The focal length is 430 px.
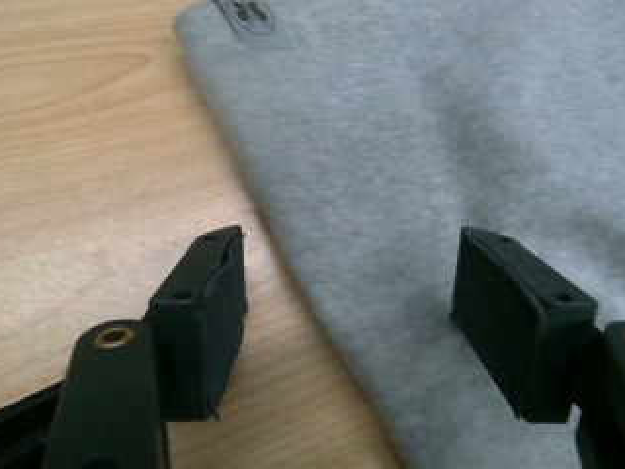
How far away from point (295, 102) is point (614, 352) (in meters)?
0.10

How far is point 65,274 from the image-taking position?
0.345ft

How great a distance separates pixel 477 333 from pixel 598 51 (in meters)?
0.14

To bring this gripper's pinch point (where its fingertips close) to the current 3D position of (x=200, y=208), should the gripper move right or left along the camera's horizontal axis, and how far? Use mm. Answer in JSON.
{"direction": "left", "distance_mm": 40}

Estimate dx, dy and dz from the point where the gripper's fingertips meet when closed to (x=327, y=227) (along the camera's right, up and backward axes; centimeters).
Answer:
(-0.5, 0.9, -0.5)

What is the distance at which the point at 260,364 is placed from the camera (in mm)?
104

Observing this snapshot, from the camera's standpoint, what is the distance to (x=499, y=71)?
14.6 centimetres

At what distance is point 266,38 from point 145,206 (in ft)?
0.23

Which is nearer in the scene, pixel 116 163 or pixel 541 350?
pixel 541 350

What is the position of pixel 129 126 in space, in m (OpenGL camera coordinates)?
(-0.053, 0.032, -0.123)

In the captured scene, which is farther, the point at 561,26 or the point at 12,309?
the point at 561,26

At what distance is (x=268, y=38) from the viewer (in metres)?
0.14

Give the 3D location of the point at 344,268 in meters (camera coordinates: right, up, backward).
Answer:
(0.009, -0.009, -0.115)

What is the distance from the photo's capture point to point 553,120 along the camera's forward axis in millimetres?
140

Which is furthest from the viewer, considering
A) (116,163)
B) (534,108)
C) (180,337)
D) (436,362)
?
(534,108)

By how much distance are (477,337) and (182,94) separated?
10.6 cm

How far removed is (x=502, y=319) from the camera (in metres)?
0.08

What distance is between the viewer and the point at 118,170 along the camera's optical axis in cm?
11.7

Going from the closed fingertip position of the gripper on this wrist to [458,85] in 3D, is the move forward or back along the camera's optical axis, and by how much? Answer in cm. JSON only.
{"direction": "forward", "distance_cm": 2.9}

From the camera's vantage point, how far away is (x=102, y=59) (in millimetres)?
130

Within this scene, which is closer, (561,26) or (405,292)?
(405,292)

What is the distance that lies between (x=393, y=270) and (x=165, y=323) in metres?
0.07

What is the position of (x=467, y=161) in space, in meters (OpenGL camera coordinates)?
(0.048, 0.023, -0.131)

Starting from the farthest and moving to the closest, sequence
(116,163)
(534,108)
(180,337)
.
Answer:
(534,108) → (116,163) → (180,337)

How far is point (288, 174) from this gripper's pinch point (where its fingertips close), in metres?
0.03

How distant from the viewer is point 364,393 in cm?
10.5
